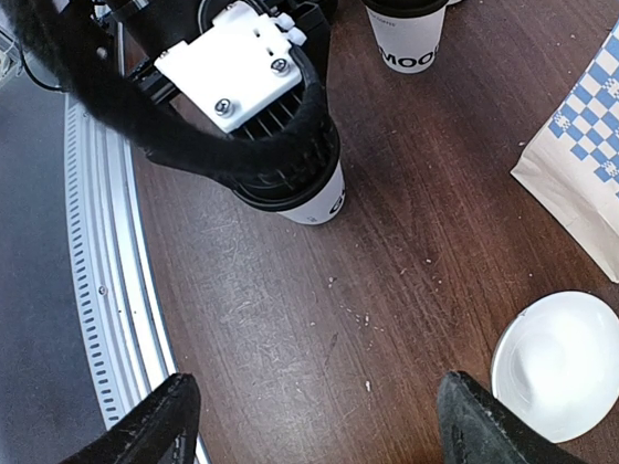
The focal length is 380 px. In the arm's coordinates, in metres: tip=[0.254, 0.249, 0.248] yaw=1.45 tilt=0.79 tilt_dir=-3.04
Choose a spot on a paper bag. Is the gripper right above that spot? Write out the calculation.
Paper bag: pixel (589, 166)
Where the gripper would land: (375, 348)
Error right in the image ~ 0.168 m
Error up in the image ~ 0.110 m
Image right, in the arm's axes = (cos(yaw), sin(yaw)) = (cos(1.45), sin(1.45)) = (0.121, 0.993)
Image up, in the arm's axes = (-sin(yaw), cos(yaw)) = (-0.993, 0.121)
Move = error right * image right + error up * image up = 0.168 * (0.121, 0.993) + 0.110 * (-0.993, 0.121) = (-0.089, 0.180) m
Target = tip + move = (0.254, 0.249) + (-0.089, 0.180) = (0.165, 0.429) m
Distance to move = sqrt((-0.089)**2 + 0.180**2) = 0.201 m
Lined up (within 0.02 m)? 0.201 >= 0.02, so no
